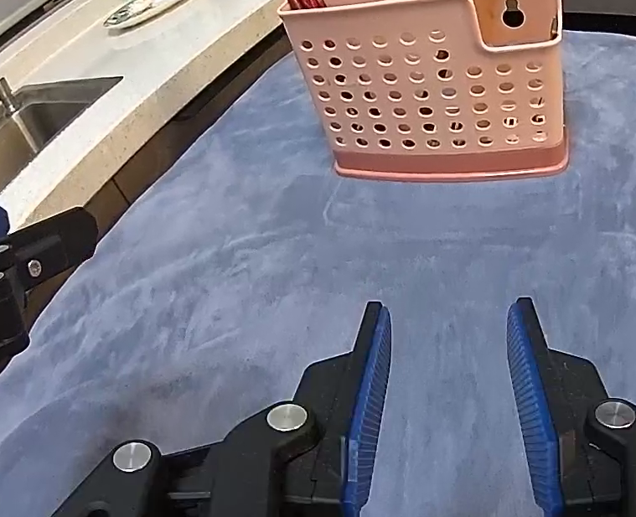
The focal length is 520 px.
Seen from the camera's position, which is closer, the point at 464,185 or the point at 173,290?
the point at 464,185

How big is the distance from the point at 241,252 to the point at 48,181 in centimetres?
25.1

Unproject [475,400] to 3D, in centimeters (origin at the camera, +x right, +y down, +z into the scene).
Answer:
(7.9, 7.6, 25.7)

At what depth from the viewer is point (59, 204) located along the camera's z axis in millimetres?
477

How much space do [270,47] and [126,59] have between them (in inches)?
8.53

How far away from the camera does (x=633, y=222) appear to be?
0.286m

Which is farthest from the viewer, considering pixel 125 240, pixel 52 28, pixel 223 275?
pixel 52 28

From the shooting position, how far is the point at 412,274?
0.327 meters

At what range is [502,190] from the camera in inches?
13.71

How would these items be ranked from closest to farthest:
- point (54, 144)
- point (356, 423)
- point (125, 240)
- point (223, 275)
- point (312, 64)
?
point (356, 423) < point (312, 64) < point (223, 275) < point (125, 240) < point (54, 144)

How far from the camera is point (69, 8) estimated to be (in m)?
0.948

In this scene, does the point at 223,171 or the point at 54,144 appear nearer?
the point at 223,171

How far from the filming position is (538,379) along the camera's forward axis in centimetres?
8.9

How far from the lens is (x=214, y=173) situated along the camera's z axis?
48.4 cm

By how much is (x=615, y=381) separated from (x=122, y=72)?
662mm

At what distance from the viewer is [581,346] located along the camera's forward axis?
25.1 centimetres

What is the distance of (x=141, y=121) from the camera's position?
1.760 ft

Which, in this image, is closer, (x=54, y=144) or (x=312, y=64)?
(x=312, y=64)

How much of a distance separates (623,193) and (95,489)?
1.127 ft

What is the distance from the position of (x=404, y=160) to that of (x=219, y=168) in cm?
19.4

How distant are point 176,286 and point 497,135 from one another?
26.3 centimetres

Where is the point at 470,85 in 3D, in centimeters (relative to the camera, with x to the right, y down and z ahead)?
(9.5, -11.0, 30.6)

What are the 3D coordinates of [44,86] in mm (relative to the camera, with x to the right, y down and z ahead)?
(-490, -267, 777)
